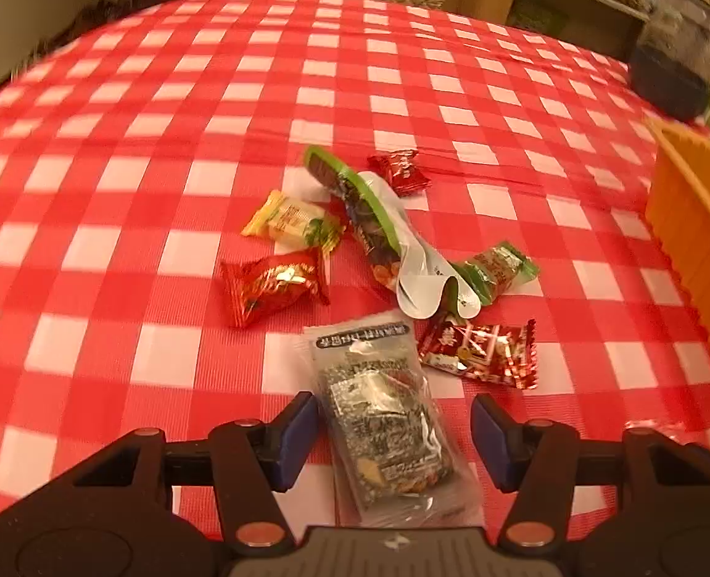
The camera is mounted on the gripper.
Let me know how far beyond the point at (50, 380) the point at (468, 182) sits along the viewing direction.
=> about 11.4 centimeters
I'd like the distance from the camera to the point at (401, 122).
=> about 31.0 centimeters
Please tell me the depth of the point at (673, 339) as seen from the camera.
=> about 21.7 centimeters
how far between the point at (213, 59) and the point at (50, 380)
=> about 29.7 centimeters
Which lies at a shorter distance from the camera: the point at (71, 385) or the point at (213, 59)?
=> the point at (71, 385)
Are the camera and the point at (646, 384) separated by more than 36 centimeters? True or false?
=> false
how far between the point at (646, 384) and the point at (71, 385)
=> about 26.6 centimeters
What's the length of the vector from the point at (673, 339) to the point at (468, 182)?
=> about 15.8 centimeters
